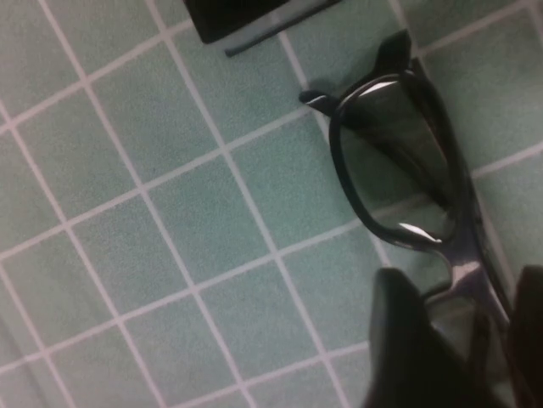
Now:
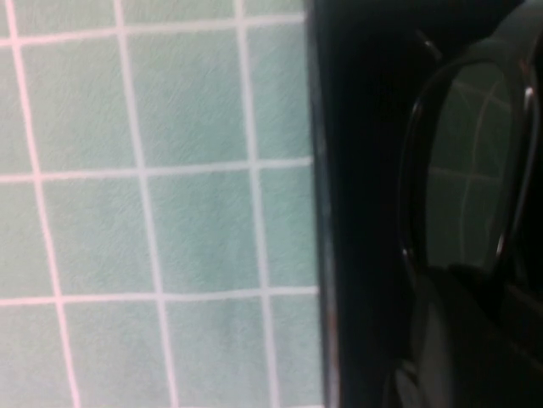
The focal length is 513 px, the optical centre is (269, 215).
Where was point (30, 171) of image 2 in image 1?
out of view
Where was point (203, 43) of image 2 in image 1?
out of view
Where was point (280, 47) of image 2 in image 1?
out of view
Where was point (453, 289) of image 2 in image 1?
on the gripper
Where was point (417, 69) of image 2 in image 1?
out of view
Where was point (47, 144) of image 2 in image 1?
out of view
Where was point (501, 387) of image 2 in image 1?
on the gripper
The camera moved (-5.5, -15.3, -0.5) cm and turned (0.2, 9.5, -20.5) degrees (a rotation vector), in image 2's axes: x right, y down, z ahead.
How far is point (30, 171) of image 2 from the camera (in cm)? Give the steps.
In image 1: out of view, so can't triangulate
Depth: about 23.0 cm
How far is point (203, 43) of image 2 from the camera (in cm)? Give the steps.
In image 1: out of view, so can't triangulate
Depth: about 21.6 cm
